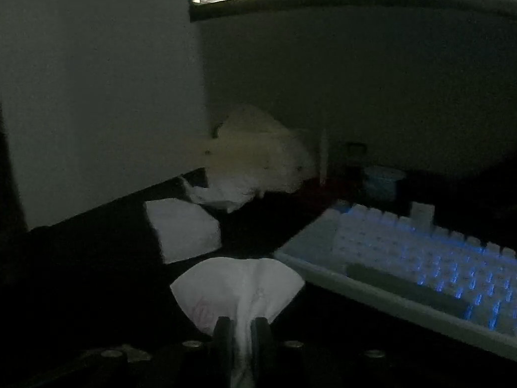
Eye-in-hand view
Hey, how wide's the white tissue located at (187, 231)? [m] 0.065 meters
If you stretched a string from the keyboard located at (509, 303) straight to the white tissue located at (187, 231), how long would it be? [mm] 326 millimeters
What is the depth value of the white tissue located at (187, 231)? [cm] 39.7 centimeters
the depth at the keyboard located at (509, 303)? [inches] 10.1 inches
